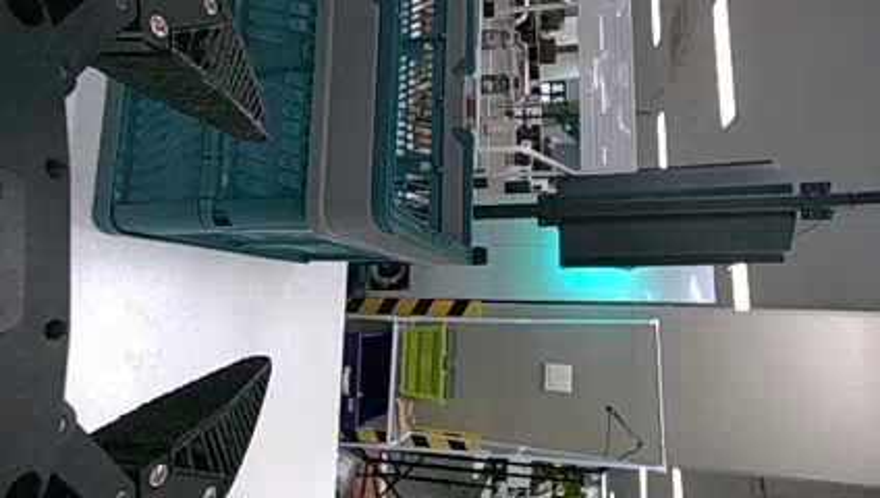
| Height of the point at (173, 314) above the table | 0.0 cm. |
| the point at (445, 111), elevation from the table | 20.6 cm. |
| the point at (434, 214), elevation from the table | 19.5 cm. |
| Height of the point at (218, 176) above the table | 10.8 cm. |
